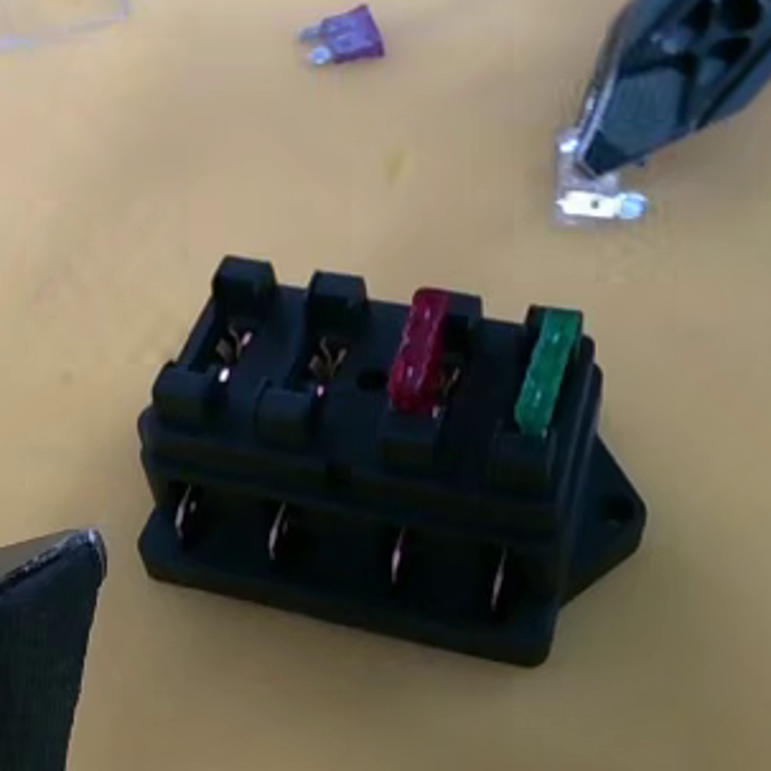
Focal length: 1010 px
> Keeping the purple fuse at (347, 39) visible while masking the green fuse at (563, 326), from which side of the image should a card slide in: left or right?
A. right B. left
A
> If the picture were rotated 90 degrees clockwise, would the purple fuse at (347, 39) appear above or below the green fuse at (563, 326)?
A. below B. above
B
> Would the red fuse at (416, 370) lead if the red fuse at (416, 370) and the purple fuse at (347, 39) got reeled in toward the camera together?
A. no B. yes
B
